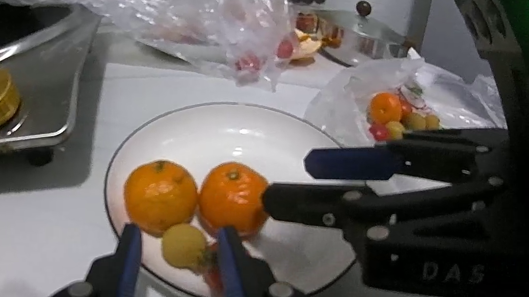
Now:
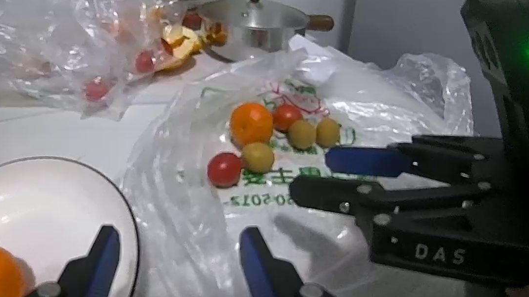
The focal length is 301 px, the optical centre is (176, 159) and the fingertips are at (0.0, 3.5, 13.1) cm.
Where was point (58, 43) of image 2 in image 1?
[223, 14]
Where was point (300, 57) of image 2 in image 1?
[418, 64]
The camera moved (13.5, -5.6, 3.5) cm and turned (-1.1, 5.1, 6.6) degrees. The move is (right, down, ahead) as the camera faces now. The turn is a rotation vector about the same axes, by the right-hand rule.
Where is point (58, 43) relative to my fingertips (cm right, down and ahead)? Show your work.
Same point in image 1: (223, 14)
Lens distortion: too large to triangulate
Estimated depth: about 29.2 cm
Right of the camera: about -12.9 cm
Down from the camera: about -12.7 cm
From the fingertips = (right, down, depth) - fingertips = (-12.9, -12.7, 29.2) - (0.0, 3.5, 13.1) = (-12.9, -16.2, 16.1) cm
Is that point where the fingertips would close? no
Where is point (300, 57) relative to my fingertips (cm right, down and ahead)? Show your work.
Same point in image 1: (418, 64)
Lens distortion: too large to triangulate
Estimated depth: about 24.0 cm
Right of the camera: about 10.9 cm
Down from the camera: about -9.1 cm
From the fingertips = (right, down, depth) - fingertips = (10.9, -9.1, 24.0) - (0.0, 3.5, 13.1) = (10.9, -12.6, 10.9) cm
Is that point where the fingertips would close? no
